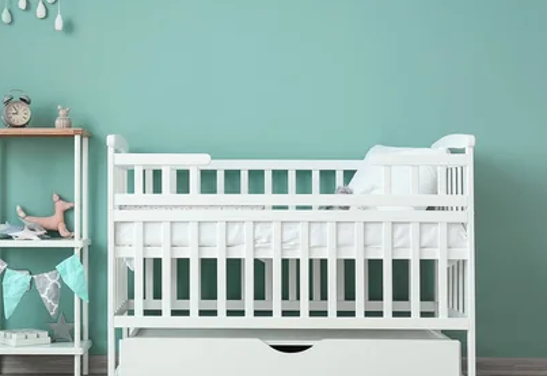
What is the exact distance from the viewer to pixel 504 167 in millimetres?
3212

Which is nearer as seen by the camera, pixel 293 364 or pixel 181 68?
pixel 293 364

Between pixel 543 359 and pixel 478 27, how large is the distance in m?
1.22

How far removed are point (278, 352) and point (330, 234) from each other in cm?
39

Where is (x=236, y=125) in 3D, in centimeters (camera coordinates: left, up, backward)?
(14, 23, -320)

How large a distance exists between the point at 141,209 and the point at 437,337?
1.02m

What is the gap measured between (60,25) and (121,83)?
31cm

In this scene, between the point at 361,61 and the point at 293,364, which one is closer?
the point at 293,364

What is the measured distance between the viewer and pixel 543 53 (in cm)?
321

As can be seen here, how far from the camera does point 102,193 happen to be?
3.17 metres

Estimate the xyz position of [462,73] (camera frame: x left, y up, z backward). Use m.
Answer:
(-0.69, 0.42, -3.21)

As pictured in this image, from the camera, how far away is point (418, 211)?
2709 mm

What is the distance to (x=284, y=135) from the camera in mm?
3202

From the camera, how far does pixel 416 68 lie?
3211 mm

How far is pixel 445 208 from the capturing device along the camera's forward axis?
9.81 feet

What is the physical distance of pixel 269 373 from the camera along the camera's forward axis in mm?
2603

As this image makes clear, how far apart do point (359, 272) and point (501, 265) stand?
785 millimetres

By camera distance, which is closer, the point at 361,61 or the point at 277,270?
the point at 277,270

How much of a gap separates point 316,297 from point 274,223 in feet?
1.89

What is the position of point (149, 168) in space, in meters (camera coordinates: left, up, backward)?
(0.43, 0.07, -3.02)

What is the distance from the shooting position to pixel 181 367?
8.52 ft
